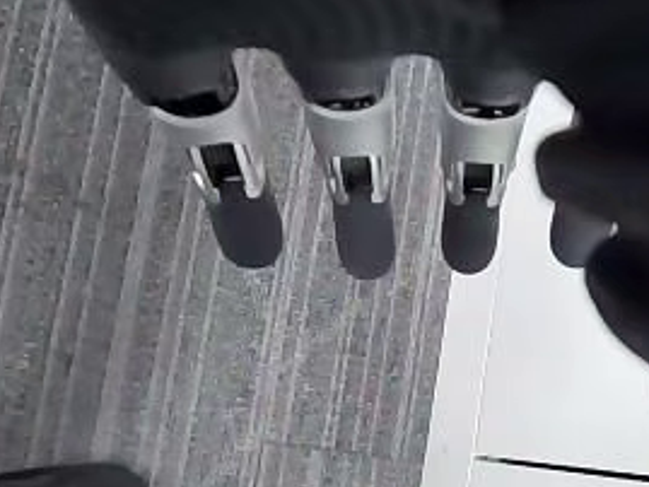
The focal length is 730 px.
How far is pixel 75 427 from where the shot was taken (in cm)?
51.8

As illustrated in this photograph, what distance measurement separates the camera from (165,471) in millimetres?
525

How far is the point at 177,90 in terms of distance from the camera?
12.4 cm

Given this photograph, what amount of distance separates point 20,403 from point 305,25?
482 millimetres

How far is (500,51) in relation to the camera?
76mm

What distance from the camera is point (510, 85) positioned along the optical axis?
9.9 centimetres

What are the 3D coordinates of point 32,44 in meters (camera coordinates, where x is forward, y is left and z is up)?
(0.528, 0.172, 0.122)

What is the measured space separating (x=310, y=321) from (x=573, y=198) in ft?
1.579

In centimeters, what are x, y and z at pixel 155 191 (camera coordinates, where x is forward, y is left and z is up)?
(53.4, 10.5, 3.4)

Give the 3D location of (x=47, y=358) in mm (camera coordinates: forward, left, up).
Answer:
(518, 169, -74)

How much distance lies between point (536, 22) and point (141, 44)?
56 millimetres

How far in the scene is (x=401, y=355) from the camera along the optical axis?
554mm

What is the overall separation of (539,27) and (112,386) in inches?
19.55

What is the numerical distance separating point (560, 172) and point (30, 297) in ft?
1.616

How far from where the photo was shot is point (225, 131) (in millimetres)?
145

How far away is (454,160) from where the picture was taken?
6.69 inches

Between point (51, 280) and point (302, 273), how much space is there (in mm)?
155

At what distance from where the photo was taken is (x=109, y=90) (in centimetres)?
53.3
